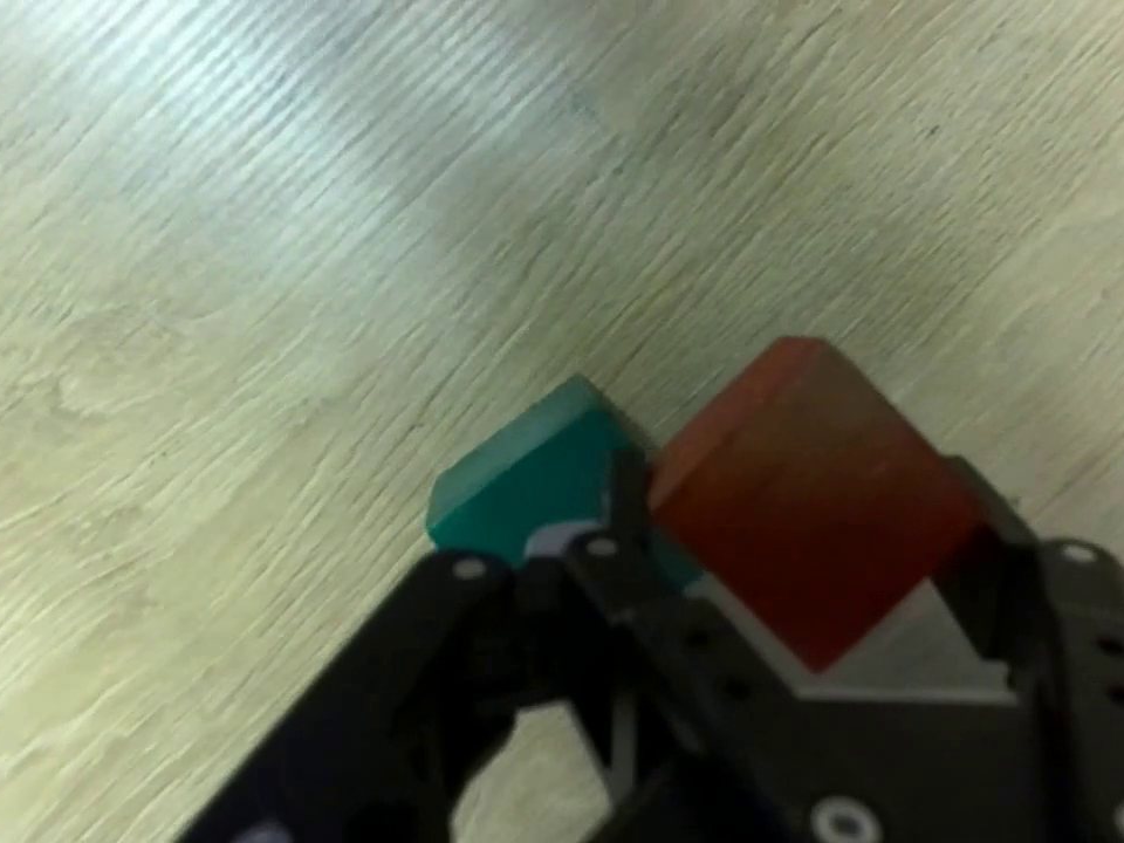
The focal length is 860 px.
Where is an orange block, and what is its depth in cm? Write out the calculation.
Position in the image: (815, 505)
Endpoints: (713, 399), (902, 597)
Span in pixels = √((902 − 713)² + (597 − 399)²) = 274 px
Actual span ≈ 4.7 cm
Distance from the camera = focal length × actual span ÷ span in pixels = 860 × 4.7 ÷ 274 = 14.8 cm
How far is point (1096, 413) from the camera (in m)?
0.267
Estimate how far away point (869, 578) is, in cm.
14.4
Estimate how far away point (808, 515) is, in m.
0.143
